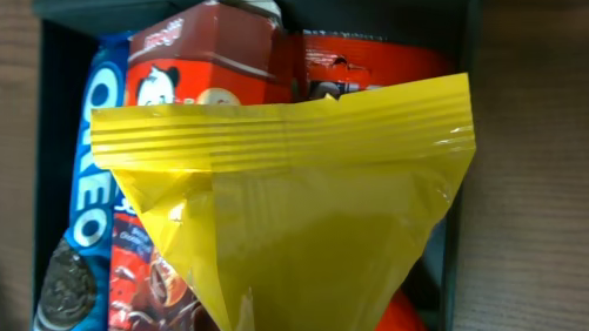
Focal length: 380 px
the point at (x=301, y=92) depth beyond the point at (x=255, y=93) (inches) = 1.5
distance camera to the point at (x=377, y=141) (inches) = 4.0
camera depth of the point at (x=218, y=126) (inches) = 4.1
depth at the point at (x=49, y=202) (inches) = 7.4
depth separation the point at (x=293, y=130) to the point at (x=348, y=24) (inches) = 2.3
